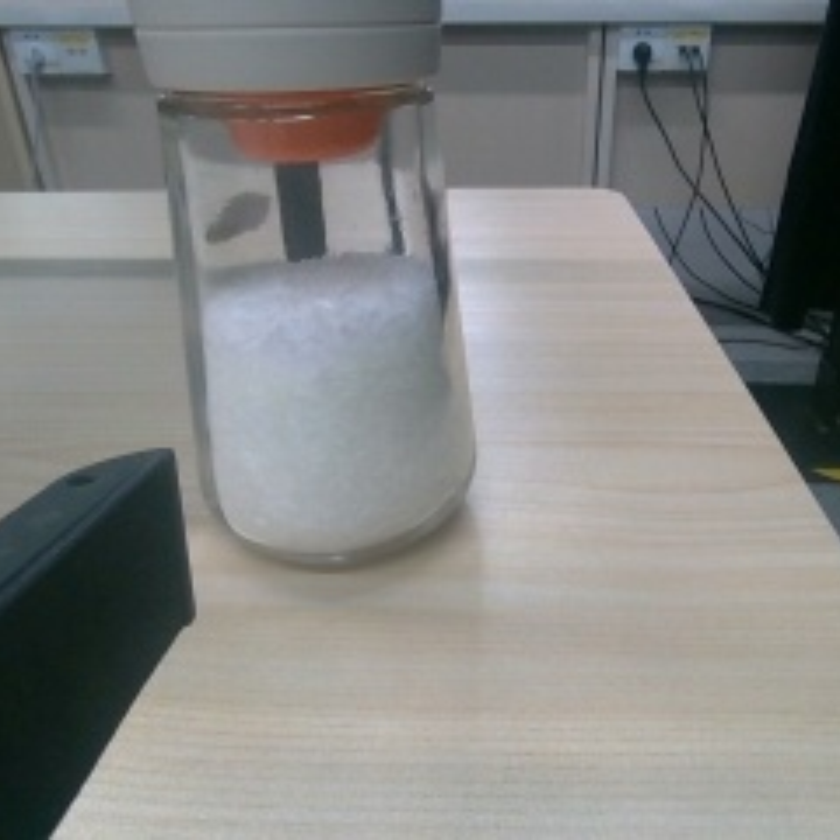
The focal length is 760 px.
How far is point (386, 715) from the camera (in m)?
0.15
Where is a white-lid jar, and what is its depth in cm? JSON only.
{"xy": [316, 288], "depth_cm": 15.8}
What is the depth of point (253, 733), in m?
0.15
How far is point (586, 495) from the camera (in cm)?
22.2
